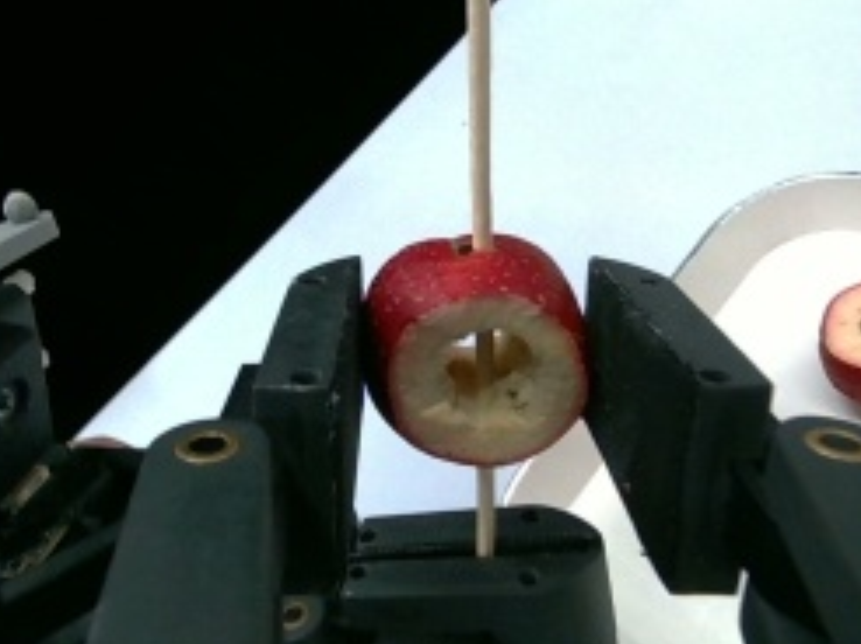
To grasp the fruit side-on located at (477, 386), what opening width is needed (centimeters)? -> ~2.3 cm.
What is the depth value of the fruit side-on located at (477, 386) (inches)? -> ~3.3 in.
